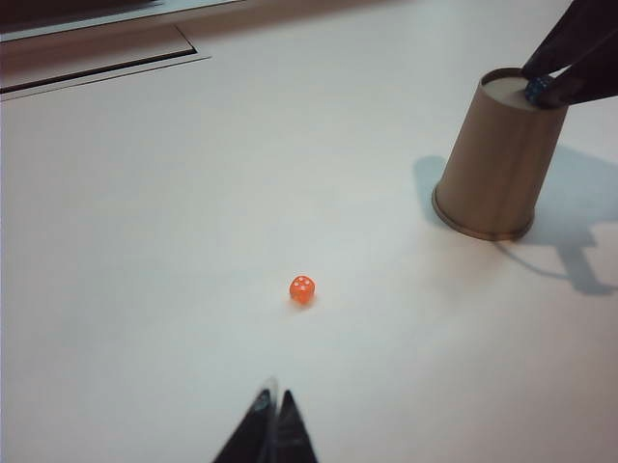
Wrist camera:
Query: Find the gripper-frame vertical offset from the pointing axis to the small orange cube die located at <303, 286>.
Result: 7.3 centimeters down.
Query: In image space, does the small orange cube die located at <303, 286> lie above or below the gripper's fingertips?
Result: Above.
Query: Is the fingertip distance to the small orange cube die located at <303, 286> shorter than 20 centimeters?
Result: Yes.
